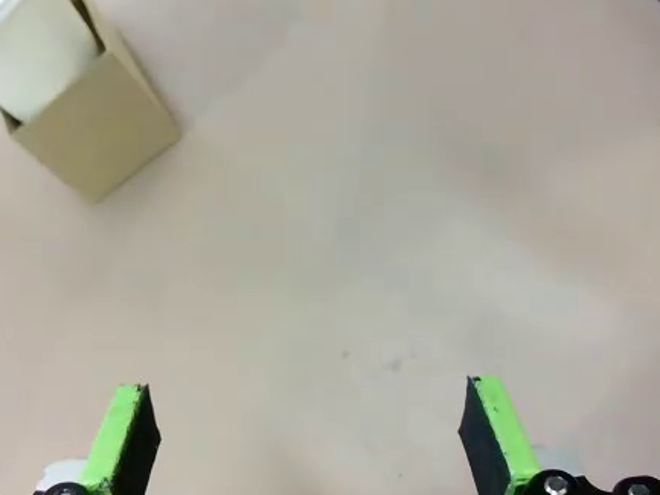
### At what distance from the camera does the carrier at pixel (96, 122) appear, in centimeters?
32.3 centimeters

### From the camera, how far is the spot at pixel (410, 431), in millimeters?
258 millimeters

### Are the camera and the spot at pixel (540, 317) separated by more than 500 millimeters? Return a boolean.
false

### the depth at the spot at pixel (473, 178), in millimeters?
305 millimeters

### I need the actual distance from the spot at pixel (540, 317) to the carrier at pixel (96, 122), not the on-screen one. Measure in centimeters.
28.2 centimeters

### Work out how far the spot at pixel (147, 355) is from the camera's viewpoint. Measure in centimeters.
31.0 centimeters

